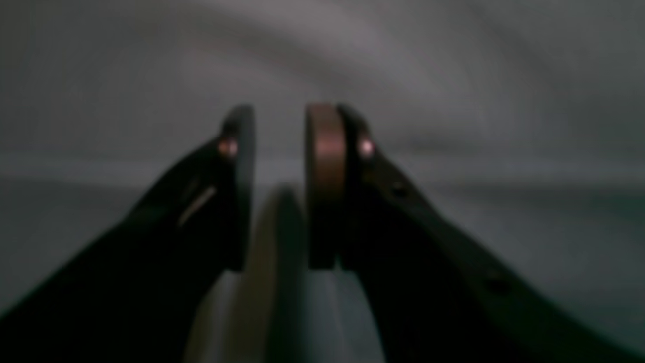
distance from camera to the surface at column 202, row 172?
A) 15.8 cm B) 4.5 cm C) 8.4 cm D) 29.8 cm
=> C
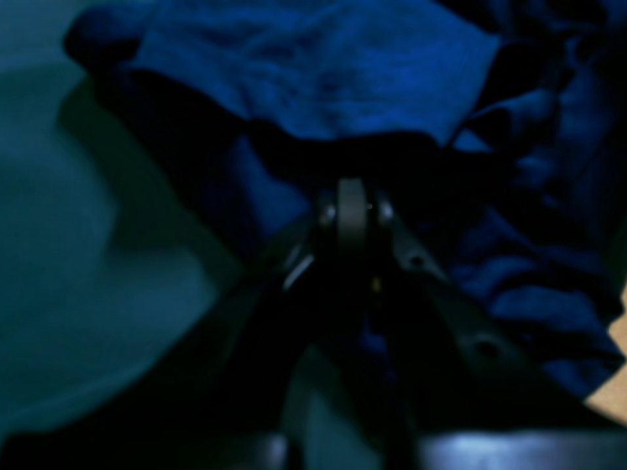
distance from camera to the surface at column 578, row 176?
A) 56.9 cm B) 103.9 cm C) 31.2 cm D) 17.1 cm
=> D
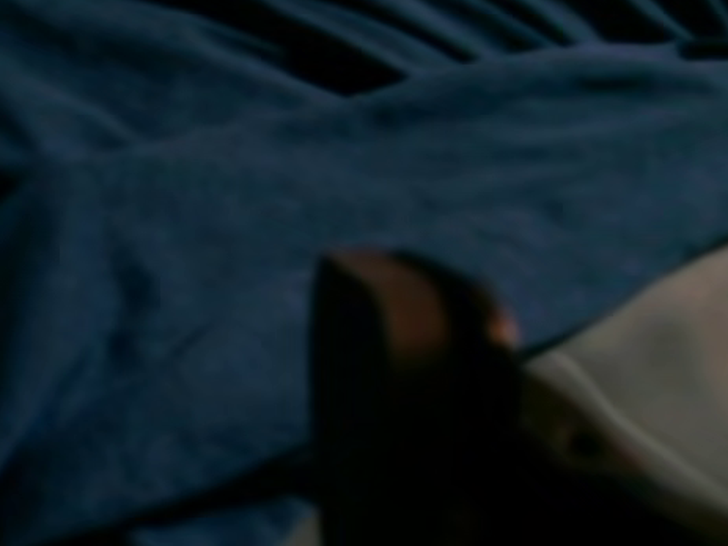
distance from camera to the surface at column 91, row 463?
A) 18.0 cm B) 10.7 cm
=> A
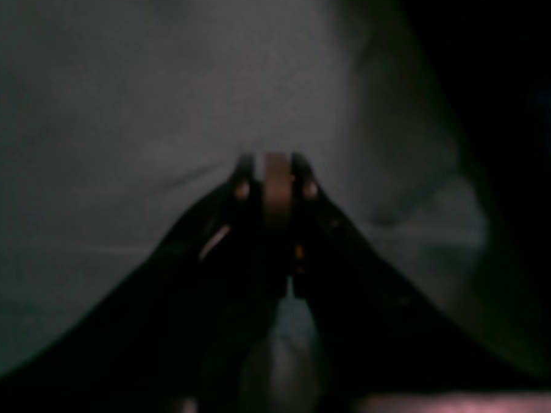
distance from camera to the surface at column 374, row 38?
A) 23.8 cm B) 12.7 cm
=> B
